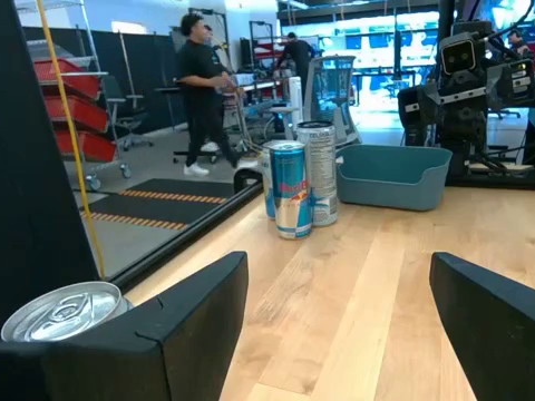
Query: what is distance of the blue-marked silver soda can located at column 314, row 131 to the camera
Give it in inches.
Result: Looks like 21.7 in.
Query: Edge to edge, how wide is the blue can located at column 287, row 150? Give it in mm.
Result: It measures about 55 mm.
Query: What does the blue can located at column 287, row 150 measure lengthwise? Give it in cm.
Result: Roughly 15.2 cm.
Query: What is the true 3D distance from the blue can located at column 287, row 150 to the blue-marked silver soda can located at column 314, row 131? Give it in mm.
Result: Just about 59 mm.
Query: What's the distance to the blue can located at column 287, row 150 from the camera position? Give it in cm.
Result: 52.5 cm from the camera.
